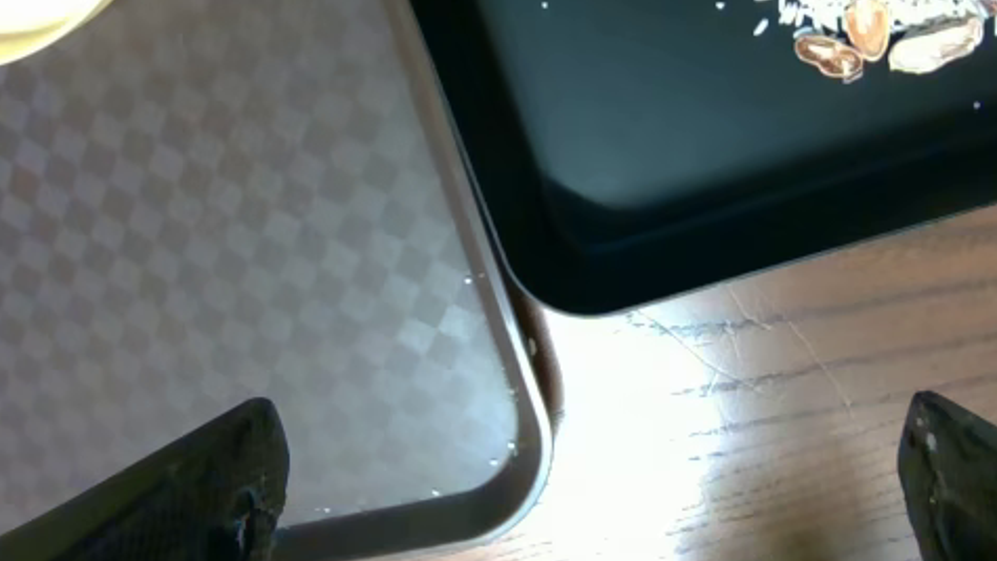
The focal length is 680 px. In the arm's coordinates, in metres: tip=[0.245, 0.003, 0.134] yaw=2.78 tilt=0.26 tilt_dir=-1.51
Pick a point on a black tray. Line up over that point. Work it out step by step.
Black tray: at (681, 164)
Going straight down, the gripper lands at: (627, 230)
Error right in the picture: about 0.018 m
Error up in the picture: about 0.024 m
Picture right, in the arm's axes = (cos(yaw), sin(yaw)) = (cos(2.78), sin(2.78)) = (-0.935, 0.354)
Picture up, in the arm's axes = (-sin(yaw), cos(yaw)) = (-0.354, -0.935)
Move = error right * picture right + error up * picture up = 0.018 * (-0.935, 0.354) + 0.024 * (-0.354, -0.935) = (-0.025, -0.016) m
New position = tip + move = (0.245, 0.003) + (-0.025, -0.016) = (0.220, -0.013) m
Distance to move = sqrt((-0.025)^2 + (-0.016)^2) = 0.030 m
Lined up to begin with (within 0.02 m)? 0.030 >= 0.02, so no
